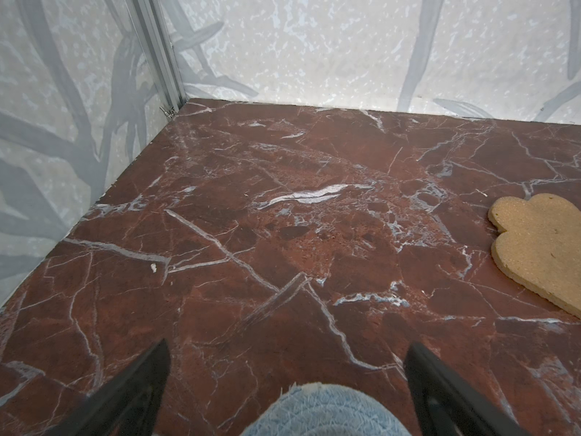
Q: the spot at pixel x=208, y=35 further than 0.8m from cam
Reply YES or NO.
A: NO
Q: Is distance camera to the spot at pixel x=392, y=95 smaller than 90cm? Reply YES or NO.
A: YES
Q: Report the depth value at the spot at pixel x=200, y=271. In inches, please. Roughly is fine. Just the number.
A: 8
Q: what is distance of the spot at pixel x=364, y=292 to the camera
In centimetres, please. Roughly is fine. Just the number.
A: 19
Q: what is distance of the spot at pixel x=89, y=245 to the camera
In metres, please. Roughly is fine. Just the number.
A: 0.22
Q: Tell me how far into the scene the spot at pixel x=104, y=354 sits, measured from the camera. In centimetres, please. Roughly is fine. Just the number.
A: 16
